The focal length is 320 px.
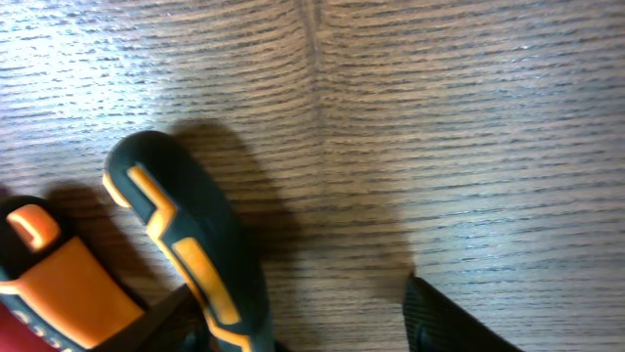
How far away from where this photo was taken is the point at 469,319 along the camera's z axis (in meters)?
0.07

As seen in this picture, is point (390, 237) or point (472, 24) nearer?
point (472, 24)

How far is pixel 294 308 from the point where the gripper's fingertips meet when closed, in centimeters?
1.2

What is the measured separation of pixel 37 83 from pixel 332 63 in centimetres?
7.5

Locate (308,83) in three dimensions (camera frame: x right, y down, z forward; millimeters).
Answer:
(0, -22, 77)

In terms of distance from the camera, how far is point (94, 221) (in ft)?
0.31

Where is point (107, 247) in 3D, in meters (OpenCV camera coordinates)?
(-0.063, 0.023, 0.097)

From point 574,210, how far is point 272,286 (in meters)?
0.09

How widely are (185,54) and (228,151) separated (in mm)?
26

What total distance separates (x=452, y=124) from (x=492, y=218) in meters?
0.03

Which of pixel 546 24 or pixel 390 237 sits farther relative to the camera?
pixel 390 237

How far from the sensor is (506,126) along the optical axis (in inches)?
3.09

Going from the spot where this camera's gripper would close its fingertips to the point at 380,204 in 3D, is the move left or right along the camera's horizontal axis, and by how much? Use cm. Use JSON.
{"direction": "right", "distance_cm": 2.0}

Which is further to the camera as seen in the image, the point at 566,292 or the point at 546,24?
the point at 566,292

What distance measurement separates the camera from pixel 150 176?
63mm

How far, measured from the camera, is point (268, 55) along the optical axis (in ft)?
0.25

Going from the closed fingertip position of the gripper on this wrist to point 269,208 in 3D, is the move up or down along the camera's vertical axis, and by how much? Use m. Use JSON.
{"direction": "up", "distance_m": 0.025}

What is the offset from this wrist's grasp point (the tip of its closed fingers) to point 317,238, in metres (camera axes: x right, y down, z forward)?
(0.003, -0.016, -0.002)

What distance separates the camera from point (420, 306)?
0.08 m

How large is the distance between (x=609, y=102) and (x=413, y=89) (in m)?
0.05

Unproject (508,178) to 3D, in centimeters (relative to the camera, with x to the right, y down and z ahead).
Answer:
(5.3, 0.1, 8.3)

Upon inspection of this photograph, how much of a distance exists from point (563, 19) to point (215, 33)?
0.258ft

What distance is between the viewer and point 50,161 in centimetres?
8.8

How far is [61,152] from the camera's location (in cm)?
8.7

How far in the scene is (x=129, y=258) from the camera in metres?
0.10
